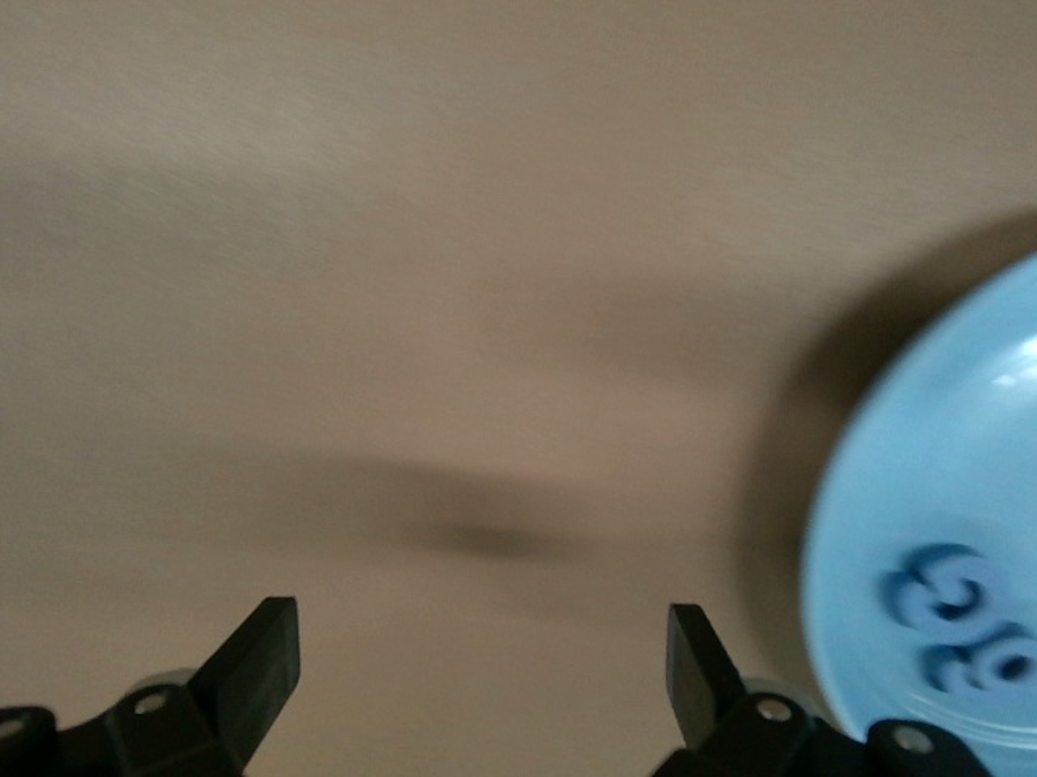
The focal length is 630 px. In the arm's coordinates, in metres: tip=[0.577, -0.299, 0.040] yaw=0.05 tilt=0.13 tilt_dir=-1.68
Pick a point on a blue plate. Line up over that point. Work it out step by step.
Blue plate: pixel (919, 557)
Spot straight below the gripper: (495, 551)
Error right in the image ~ 0.138 m
Error up in the image ~ -0.001 m
Image right, in the arm's axes = (cos(yaw), sin(yaw)) = (cos(0.05), sin(0.05)) = (0.999, 0.050)
Image up, in the arm's axes = (-sin(yaw), cos(yaw)) = (-0.050, 0.999)
Move = error right * image right + error up * image up = 0.138 * (0.999, 0.050) + (-0.001) * (-0.050, 0.999) = (0.138, 0.006) m
Goal = tip + move = (0.577, -0.299) + (0.138, 0.006) = (0.715, -0.293) m
Distance to move = sqrt(0.138**2 + 0.006**2) = 0.138 m
Lined up before moving (within 0.02 m)? 0.138 >= 0.02, so no
